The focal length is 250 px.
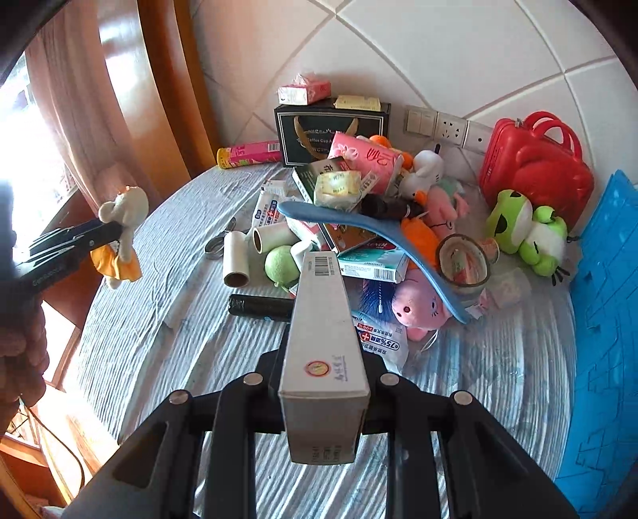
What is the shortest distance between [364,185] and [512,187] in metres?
0.39

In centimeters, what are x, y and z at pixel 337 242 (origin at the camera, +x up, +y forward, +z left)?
(3.8, 32.9, -2.6)

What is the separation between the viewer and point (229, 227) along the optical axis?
0.51m

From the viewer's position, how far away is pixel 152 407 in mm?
292

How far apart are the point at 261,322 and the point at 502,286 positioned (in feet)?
1.45

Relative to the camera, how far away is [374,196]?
313 mm

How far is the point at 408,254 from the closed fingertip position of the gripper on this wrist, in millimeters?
201

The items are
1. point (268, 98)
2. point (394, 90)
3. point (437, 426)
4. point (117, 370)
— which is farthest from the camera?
point (268, 98)

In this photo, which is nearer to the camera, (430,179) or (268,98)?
(430,179)

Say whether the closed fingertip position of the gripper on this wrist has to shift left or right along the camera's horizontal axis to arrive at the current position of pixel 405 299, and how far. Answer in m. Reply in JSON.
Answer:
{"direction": "right", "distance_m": 0.105}

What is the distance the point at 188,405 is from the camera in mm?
64

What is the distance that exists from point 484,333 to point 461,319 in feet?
0.47

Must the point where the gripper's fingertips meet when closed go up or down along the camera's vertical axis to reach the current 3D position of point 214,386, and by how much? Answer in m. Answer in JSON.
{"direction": "down", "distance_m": 0.138}

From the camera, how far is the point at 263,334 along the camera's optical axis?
368 millimetres

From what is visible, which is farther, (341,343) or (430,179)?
(430,179)

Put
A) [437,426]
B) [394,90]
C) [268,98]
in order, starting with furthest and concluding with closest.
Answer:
[268,98], [394,90], [437,426]

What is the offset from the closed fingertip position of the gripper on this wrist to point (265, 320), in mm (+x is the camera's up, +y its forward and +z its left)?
(-43, 253, 86)

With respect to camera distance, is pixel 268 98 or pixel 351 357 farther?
pixel 268 98

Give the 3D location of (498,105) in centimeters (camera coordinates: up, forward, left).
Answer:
(41.4, 38.3, -45.2)

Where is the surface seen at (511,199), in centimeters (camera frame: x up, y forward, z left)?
(14.9, 37.7, -40.1)

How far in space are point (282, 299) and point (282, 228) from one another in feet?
0.41

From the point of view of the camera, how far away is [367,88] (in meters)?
0.51

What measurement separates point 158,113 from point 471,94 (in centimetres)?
94.5

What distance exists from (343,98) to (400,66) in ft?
0.58

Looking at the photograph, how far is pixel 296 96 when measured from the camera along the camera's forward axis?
47.3 centimetres

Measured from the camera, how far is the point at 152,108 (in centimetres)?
55.9

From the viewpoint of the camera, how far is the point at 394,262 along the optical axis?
0.30m
